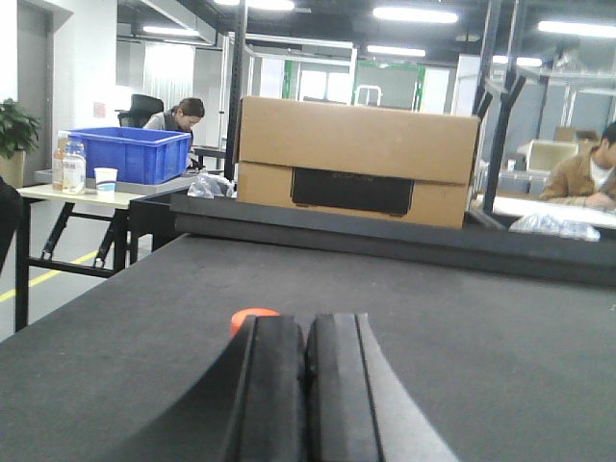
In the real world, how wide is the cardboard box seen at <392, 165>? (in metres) Around 0.212 metres
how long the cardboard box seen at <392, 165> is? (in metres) Around 0.465 metres
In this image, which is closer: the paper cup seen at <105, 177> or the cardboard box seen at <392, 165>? The cardboard box
